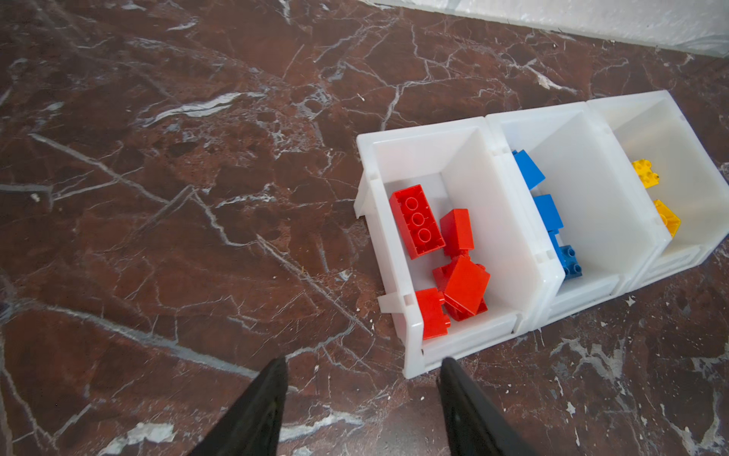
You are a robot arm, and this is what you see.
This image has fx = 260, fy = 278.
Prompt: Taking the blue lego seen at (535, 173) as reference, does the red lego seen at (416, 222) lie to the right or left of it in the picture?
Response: left

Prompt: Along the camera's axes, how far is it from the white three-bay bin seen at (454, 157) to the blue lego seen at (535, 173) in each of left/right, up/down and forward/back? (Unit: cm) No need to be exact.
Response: 9 cm to the right; 1 cm down; 1 cm forward

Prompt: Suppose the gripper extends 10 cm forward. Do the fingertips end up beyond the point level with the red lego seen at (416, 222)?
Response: no

